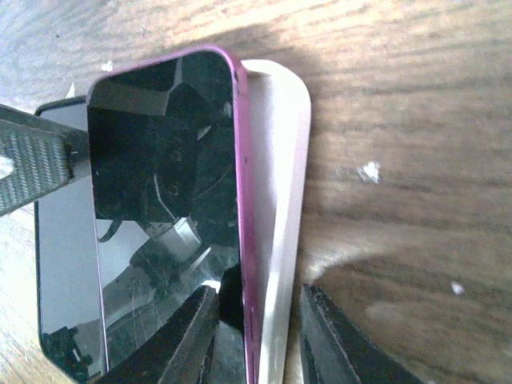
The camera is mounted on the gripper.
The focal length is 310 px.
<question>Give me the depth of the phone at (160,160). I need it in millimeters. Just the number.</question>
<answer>104</answer>
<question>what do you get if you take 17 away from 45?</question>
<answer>28</answer>
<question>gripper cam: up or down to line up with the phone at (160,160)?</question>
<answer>up</answer>
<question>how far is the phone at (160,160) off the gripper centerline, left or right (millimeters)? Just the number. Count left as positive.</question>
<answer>+33</answer>
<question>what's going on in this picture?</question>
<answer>a gripper is close to some flat, phone-like objects lying together on a wood-grain surface, and one of them has a glossy, reflective face.</answer>
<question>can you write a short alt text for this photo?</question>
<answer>a close-up of shiny dark slabs and a white-edged piece on a wood-grain surface, with gripper parts in view.</answer>
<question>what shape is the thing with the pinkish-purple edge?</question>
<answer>a flat rectangle with rounded corners</answer>
